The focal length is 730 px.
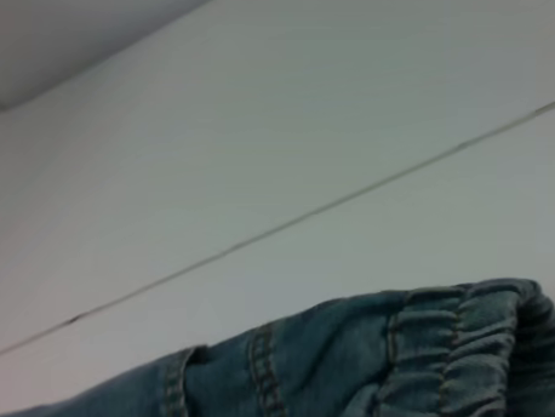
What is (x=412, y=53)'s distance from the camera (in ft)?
1.642

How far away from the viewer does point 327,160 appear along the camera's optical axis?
1.470ft

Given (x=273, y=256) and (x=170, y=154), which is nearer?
(x=273, y=256)

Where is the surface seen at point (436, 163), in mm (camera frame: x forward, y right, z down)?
(383, 84, -24)

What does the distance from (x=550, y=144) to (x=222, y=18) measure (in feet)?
1.852

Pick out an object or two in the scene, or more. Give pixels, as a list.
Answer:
- gathered waist (461, 378)

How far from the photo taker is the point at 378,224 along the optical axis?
1.207 ft

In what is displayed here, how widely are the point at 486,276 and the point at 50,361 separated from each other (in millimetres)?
261

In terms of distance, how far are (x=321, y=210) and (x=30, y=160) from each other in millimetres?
488

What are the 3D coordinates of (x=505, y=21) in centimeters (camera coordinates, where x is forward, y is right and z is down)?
(46.5, 14.6, -12.0)

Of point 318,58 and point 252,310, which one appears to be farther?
point 318,58

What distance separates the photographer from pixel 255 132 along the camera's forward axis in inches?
21.30

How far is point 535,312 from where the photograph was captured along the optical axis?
10.12 inches

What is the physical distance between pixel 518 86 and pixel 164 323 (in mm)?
232

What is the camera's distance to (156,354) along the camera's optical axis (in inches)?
15.05

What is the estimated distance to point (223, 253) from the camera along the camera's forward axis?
1.405 ft

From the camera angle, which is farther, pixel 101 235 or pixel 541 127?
pixel 101 235

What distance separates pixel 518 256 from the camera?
0.301m
